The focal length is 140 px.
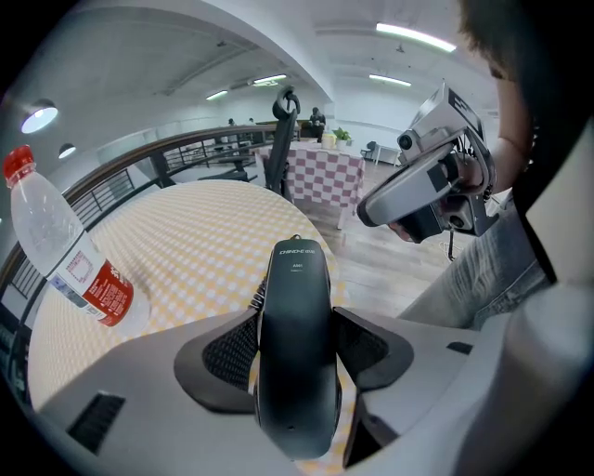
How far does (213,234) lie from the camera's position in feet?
0.771

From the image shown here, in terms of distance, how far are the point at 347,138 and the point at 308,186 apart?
593mm

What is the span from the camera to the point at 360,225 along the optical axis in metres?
1.607

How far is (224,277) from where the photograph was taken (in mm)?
171

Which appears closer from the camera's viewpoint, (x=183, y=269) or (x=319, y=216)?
(x=183, y=269)

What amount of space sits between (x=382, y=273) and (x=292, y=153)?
1.316m

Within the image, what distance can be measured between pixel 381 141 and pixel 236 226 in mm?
6251

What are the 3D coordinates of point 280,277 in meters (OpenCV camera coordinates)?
(-0.012, 0.032, 0.111)

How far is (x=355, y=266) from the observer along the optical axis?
116.8cm

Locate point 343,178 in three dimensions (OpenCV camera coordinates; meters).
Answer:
(0.406, -0.514, 1.099)

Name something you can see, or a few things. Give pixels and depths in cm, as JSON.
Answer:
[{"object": "telephone handset", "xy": [295, 306], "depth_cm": 9.8}, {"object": "red-and-white checked cloth", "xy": [319, 177], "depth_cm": 116.9}]

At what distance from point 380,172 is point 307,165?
370.7 centimetres

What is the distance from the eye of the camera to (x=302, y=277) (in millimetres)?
109

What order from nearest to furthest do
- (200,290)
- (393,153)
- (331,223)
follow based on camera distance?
(200,290) < (331,223) < (393,153)

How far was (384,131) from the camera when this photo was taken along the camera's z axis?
3854mm

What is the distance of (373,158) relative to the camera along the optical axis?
449.4cm

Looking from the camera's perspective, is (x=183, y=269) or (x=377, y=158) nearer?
(x=183, y=269)

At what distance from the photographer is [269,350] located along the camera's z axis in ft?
0.272
